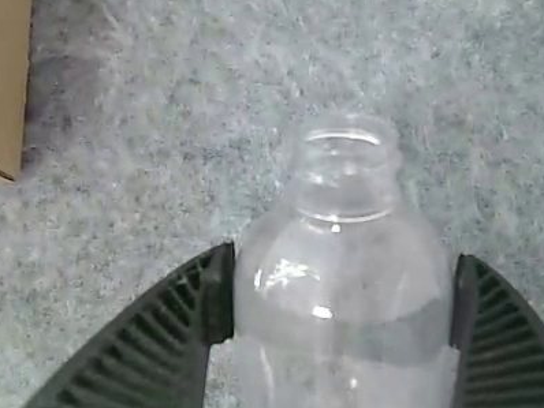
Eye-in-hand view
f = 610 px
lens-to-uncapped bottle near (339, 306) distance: 138 mm
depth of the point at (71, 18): 222 mm
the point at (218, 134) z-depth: 211 mm
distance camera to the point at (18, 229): 203 mm
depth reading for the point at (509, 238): 201 mm
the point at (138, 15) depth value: 222 mm
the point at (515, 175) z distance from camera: 207 mm
